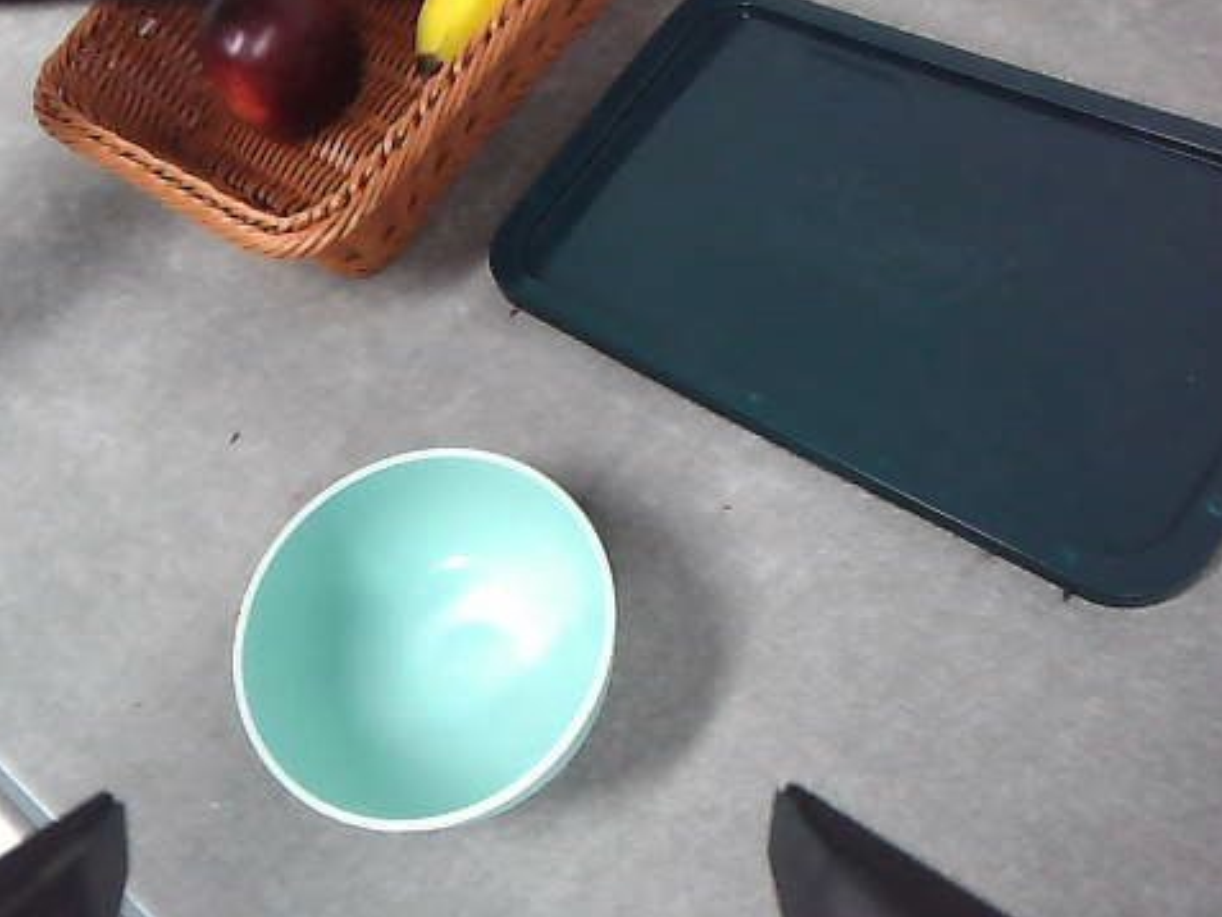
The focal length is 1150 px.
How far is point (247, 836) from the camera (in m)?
0.394
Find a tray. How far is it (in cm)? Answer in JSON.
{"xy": [887, 272], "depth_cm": 39.7}
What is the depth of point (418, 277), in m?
0.466
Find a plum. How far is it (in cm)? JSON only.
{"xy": [283, 49], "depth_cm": 46.2}
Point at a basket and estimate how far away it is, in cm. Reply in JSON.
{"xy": [324, 157], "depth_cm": 50.0}
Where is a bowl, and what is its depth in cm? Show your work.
Position in the image: (429, 639)
Endpoints: (234, 640), (613, 640)
Size in the image = 613 − 234 = 379 px
Physical size ≈ 12.4 cm
Distance = focal length × physical size ÷ size in the image = 1150 × 12.4 ÷ 379 = 37.6 cm
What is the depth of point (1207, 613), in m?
0.326
